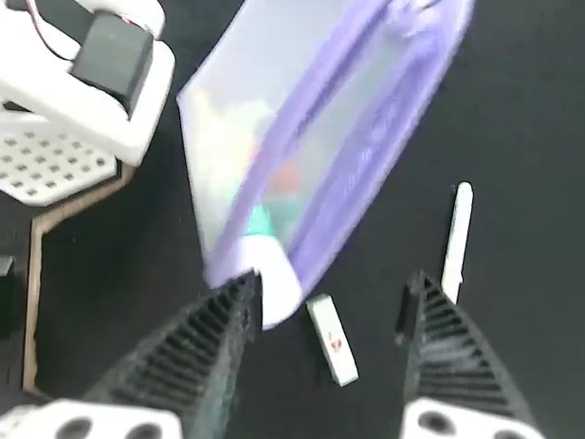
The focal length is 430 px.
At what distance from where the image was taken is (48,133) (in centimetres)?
25.2

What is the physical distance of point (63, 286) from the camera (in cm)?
26.3

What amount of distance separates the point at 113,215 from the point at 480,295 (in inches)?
12.06

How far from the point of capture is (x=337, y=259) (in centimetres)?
33.4

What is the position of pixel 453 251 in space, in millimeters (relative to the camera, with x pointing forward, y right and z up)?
(370, 138, -28)

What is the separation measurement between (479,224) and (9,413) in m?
0.367

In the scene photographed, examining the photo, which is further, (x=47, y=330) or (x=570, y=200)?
(x=570, y=200)

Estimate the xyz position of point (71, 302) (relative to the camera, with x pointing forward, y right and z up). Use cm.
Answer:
(26.4, -13.5, -5.1)

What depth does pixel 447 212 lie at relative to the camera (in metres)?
0.374

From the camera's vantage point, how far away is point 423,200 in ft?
1.202

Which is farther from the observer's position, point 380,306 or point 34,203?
point 380,306

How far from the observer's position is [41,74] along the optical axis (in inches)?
6.03

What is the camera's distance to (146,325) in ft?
0.919

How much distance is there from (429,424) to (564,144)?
0.445 metres

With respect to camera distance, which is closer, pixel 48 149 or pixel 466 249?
pixel 48 149

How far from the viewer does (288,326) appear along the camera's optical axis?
31.6 centimetres

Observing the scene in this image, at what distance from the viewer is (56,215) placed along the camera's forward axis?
0.260 meters

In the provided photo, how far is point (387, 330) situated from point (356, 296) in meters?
0.039

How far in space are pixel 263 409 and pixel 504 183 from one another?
0.949 feet

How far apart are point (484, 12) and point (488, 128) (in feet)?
0.364

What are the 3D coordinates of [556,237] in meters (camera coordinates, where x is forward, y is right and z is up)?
(0.417, 0.254, -0.017)
